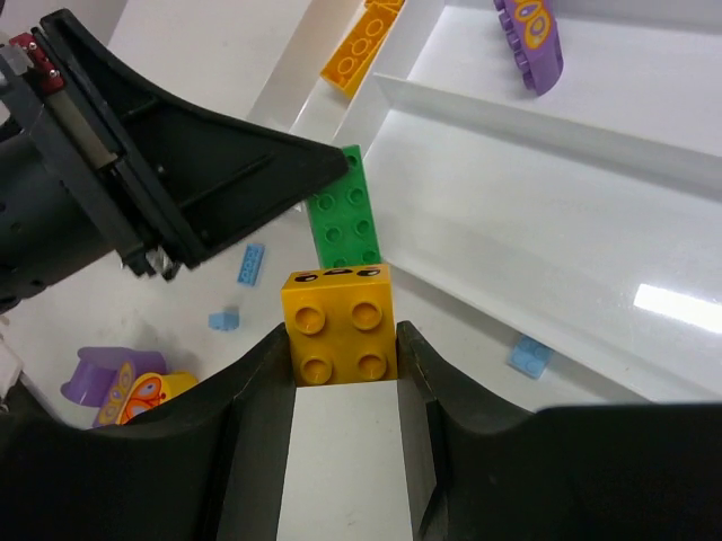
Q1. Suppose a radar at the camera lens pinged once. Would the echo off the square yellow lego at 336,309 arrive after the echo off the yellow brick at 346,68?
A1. no

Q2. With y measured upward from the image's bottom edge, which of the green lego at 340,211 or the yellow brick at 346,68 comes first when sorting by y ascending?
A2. the green lego

